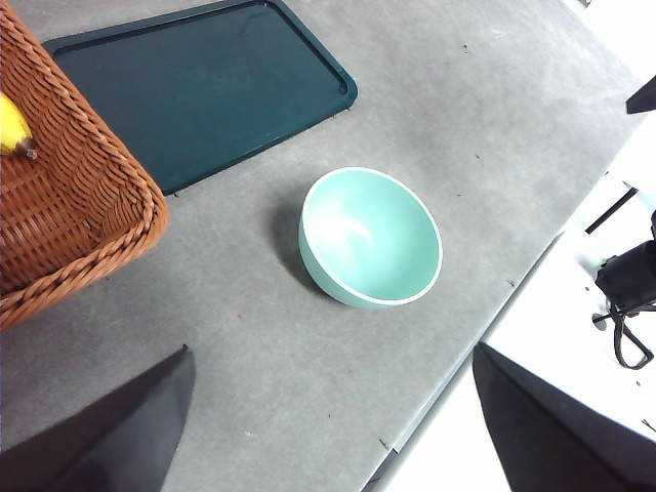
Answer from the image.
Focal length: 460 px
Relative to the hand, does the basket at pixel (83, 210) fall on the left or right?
left

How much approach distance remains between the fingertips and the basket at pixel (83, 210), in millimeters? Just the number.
205

